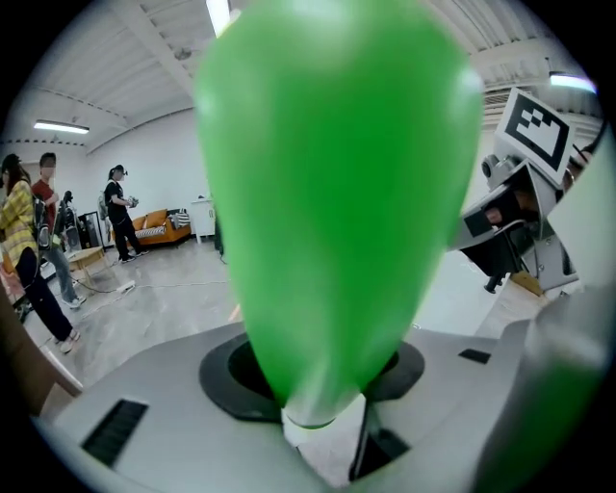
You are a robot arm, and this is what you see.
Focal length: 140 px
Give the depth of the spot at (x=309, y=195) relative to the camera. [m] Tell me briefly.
The distance between the lens and the spot at (x=309, y=195) is 0.103 m.
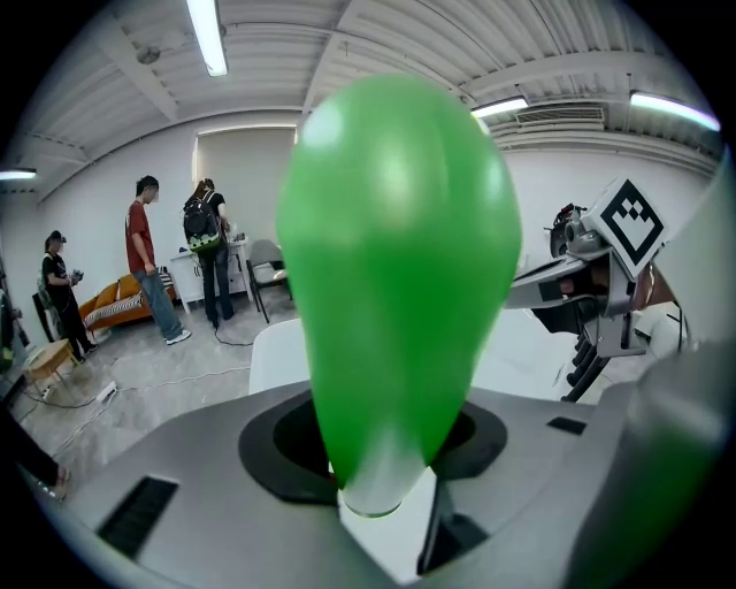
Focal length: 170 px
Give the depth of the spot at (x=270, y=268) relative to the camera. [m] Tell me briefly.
The distance between the lens and the spot at (x=270, y=268) is 2.010 m.
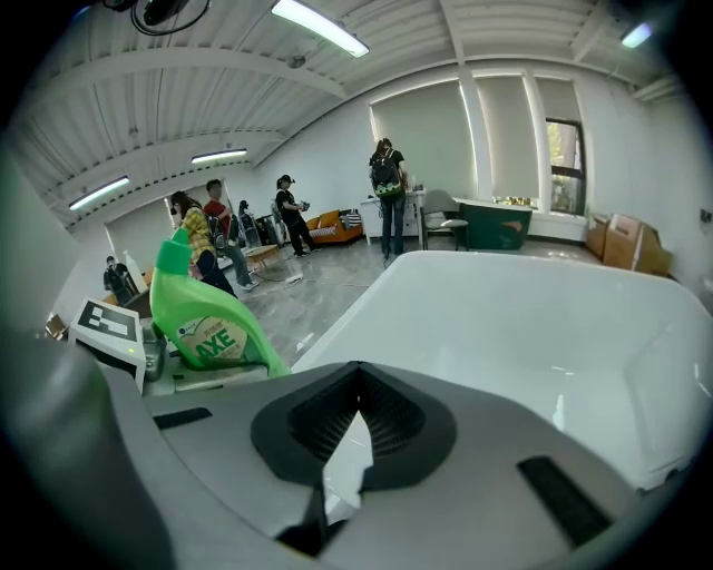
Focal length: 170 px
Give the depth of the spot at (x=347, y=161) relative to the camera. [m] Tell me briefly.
The distance between the lens and the spot at (x=347, y=161) is 2.798 m.
